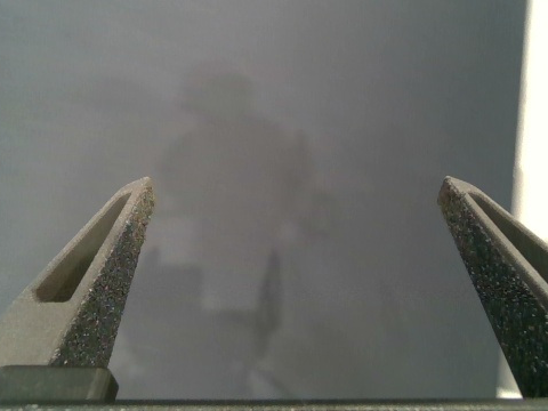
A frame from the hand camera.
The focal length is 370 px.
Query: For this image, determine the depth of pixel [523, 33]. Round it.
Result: roughly 0.45 m
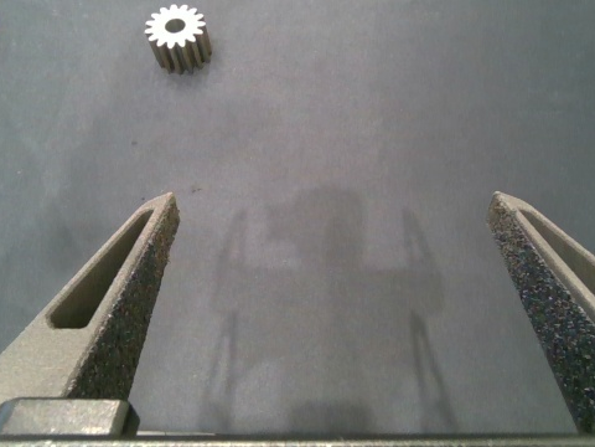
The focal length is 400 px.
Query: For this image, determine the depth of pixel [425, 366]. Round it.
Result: roughly 0.21 m
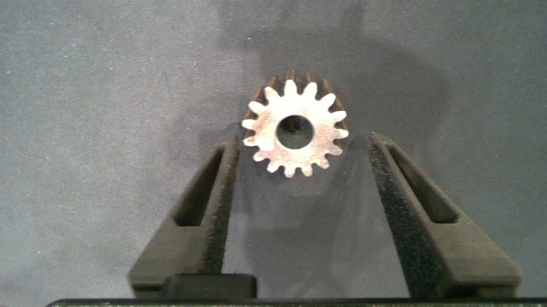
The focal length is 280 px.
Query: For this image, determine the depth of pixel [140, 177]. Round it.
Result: roughly 0.16 m
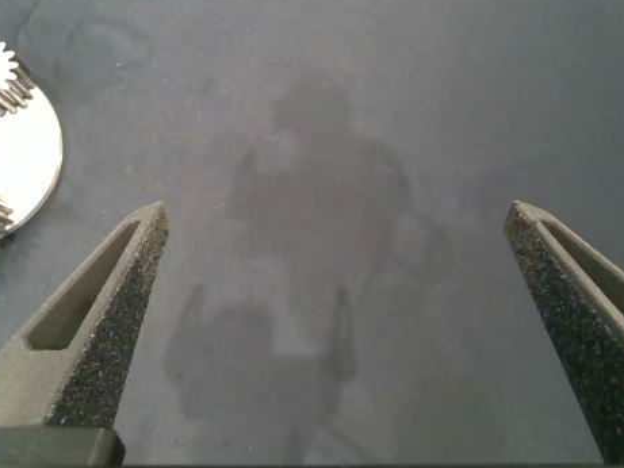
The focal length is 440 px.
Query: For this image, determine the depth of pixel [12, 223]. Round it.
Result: roughly 0.29 m
